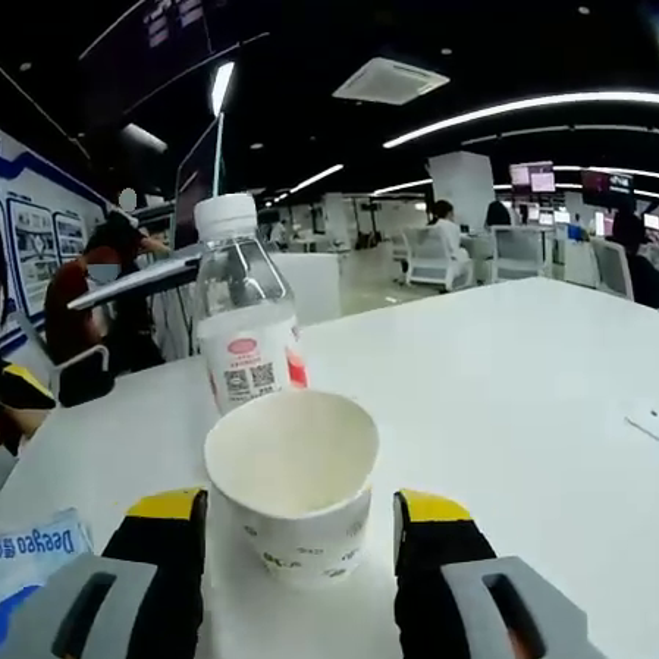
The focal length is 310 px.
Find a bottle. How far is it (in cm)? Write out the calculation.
Location: (247, 326)
Opposite edges: (196, 312), (286, 286)
Size in the image = sqrt((286 - 196)**2 + (312 - 286)**2) = 94 px
Real size ~ 4.8 cm
Distance = focal length * real size / size in the image = 310 * 4.8 / 94 = 15.8 cm
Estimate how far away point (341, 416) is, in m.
0.128
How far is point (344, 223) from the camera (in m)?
4.990
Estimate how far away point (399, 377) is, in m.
0.310
